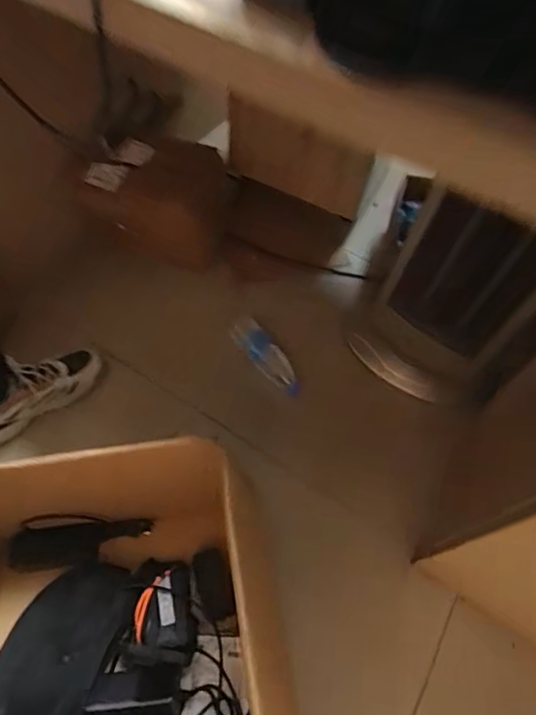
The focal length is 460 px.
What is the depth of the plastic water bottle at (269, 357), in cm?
103.1
